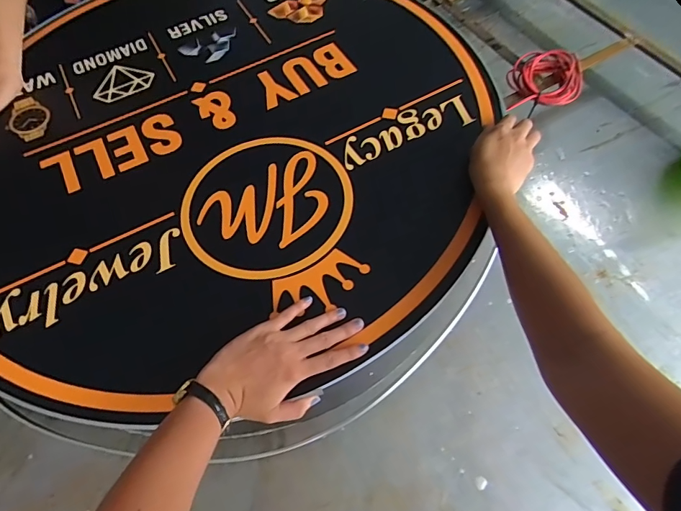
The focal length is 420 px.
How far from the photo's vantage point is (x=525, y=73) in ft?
2.624

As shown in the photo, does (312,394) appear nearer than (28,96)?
Yes

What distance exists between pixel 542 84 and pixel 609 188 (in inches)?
9.49

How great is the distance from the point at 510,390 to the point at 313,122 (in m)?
0.494

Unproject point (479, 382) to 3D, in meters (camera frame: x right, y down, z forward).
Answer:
(0.197, 0.181, 0.599)

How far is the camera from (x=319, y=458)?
1.850 feet

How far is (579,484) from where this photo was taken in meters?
0.536

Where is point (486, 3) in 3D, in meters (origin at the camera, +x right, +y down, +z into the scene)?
(0.386, -0.666, 1.116)

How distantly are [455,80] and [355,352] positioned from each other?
497mm

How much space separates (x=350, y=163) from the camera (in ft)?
2.032

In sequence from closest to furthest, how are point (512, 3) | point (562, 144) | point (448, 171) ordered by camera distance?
point (448, 171), point (562, 144), point (512, 3)

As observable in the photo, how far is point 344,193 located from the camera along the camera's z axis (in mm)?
592

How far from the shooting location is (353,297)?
629 mm

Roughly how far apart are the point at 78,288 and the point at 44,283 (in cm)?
4.4

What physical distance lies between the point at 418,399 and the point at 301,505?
205mm

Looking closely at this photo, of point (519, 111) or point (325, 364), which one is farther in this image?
point (519, 111)

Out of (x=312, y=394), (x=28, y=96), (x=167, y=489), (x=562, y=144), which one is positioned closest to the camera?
(x=167, y=489)

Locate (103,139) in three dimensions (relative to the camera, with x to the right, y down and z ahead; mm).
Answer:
(-371, -181, 659)

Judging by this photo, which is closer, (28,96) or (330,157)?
(330,157)

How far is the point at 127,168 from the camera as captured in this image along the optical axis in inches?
24.88

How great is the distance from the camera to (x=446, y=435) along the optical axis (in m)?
0.574

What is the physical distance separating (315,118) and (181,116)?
216 millimetres

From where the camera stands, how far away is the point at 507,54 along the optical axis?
858 mm
